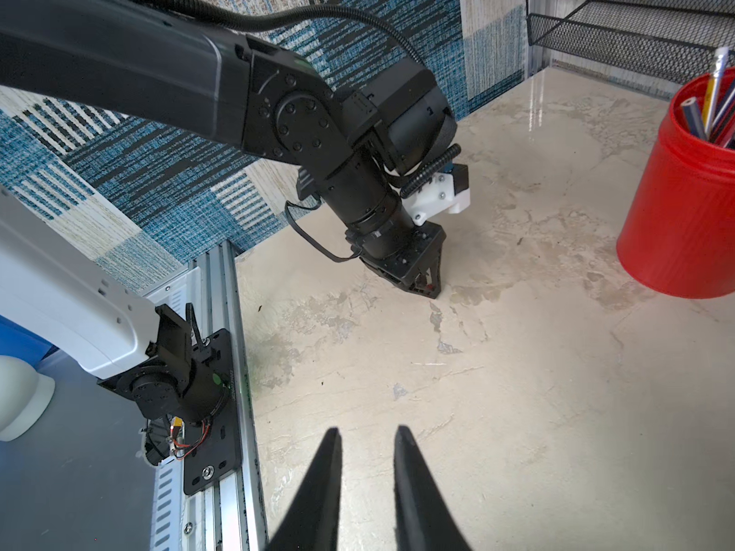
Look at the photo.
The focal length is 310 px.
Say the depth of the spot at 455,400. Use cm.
32.3 cm.
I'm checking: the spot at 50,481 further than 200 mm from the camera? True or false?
True.
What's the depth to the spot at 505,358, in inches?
12.9 in.
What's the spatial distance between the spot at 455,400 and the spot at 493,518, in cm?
9.4 cm.
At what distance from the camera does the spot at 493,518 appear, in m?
0.262 m.
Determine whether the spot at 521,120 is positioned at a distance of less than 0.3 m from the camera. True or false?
False.
